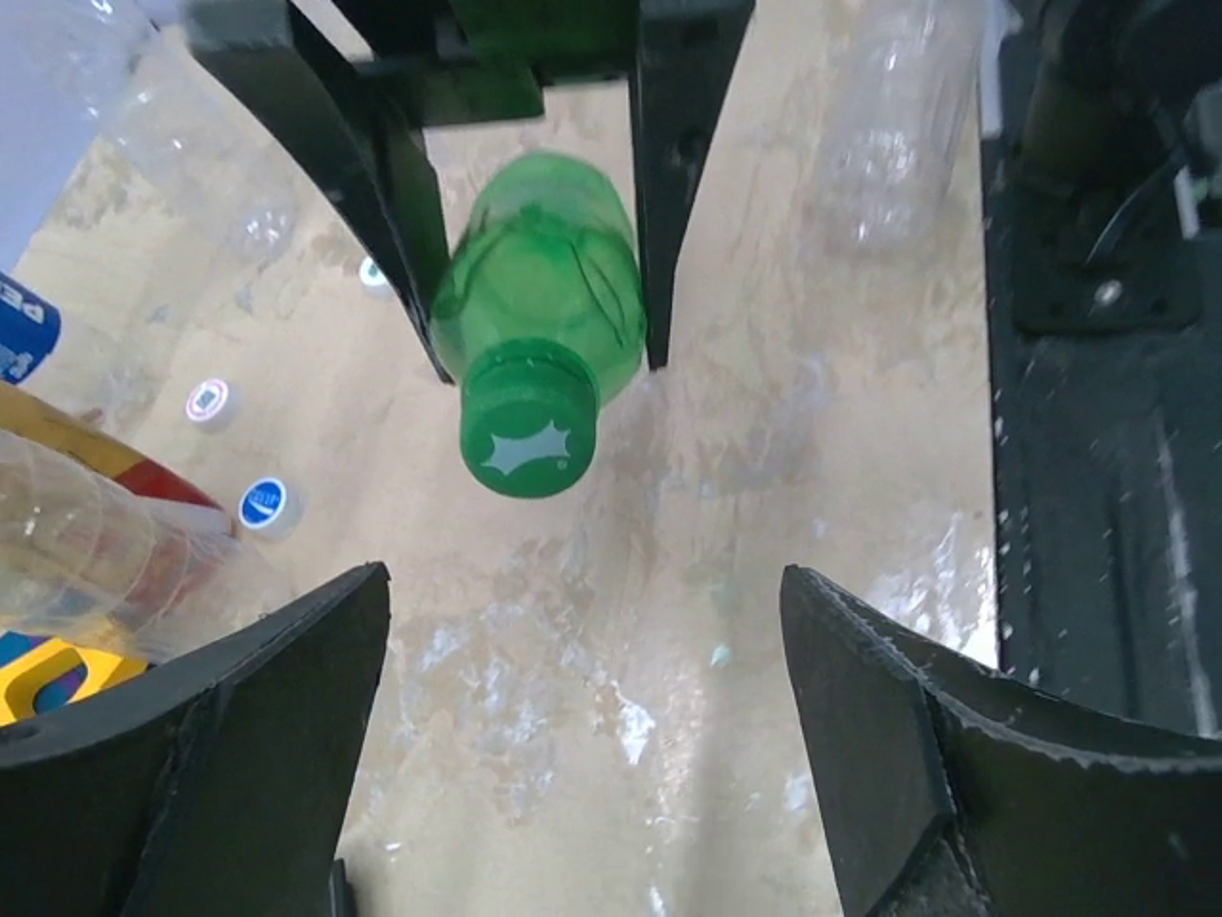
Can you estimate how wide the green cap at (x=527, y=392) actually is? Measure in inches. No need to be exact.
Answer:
Best guess: 1 in.
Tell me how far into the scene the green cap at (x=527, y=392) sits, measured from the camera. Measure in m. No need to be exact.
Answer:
Somewhere near 0.16 m.
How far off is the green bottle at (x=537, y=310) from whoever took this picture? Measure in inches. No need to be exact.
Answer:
Its depth is about 7 in.
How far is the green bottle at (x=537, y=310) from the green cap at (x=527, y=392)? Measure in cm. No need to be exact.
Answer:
approx 4 cm
